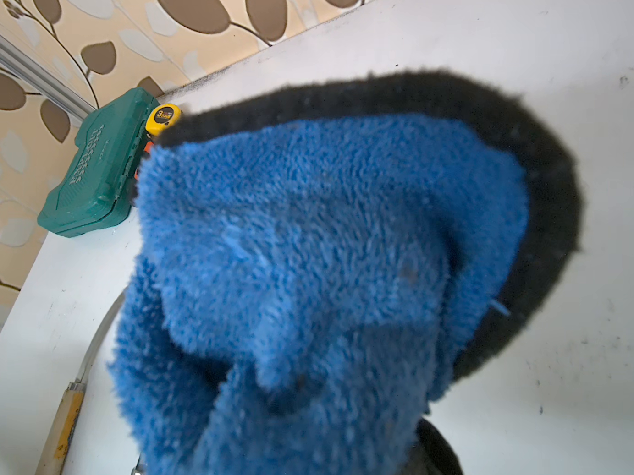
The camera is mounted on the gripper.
(1) From the camera's point of view, is the spot at pixel (256, 164) or the spot at pixel (26, 164) farther away?
Solution: The spot at pixel (26, 164)
(2) The spot at pixel (26, 164) and the spot at pixel (210, 29): distance? Round it.
Solution: 19 inches
(3) Range to the spot at pixel (496, 15)? Round it.
Solution: 13 inches
(4) How far apart, point to point, are the spot at pixel (14, 337) and the spot at pixel (256, 164)? Round it.
Solution: 27 inches
